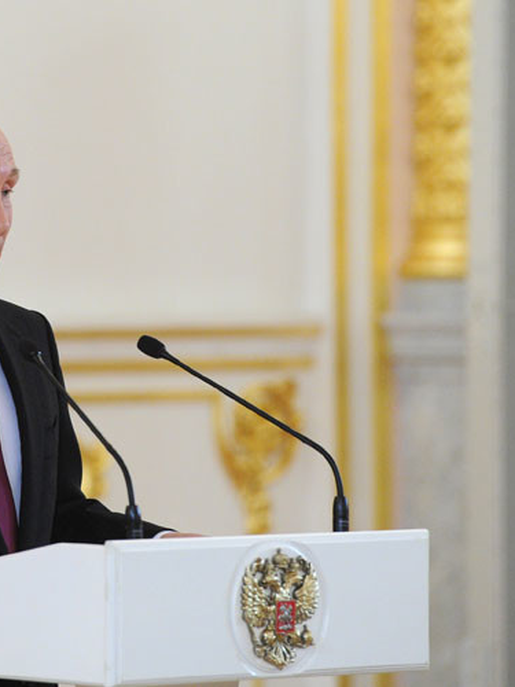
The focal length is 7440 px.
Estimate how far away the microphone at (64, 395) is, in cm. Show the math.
Opposite edges: (41, 351), (143, 538)
Real size across the view ~ 23.8 cm
Size in pixels = sqrt((143 - 41)**2 + (538 - 351)**2) = 213 px
Distance from the camera = focal length * real size / size in pixels = 7440 * 23.8 / 213 = 831.3 cm
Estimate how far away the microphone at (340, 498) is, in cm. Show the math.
Opposite edges: (141, 336), (349, 530)
Real size across the view ~ 32.4 cm
Size in pixels = sqrt((349 - 141)**2 + (530 - 336)**2) = 284 px
Distance from the camera = focal length * real size / size in pixels = 7440 * 32.4 / 284 = 848.8 cm
